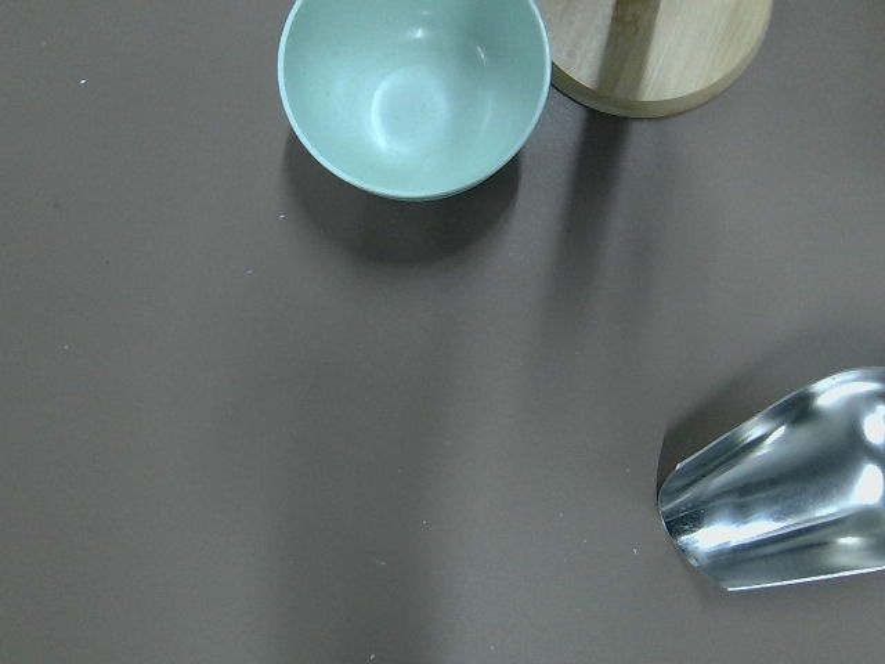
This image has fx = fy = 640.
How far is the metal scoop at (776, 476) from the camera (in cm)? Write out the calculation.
True span: about 9.1 cm
Endpoints: (766, 409), (793, 582)
Span in the image = sqrt((793 - 766)^2 + (582 - 409)^2) = 175 px
Distance = focal length * true span / span in the image = 640 * 9.1 / 175 = 33.3 cm
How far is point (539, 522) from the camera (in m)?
0.348
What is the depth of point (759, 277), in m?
0.358
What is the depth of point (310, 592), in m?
0.347
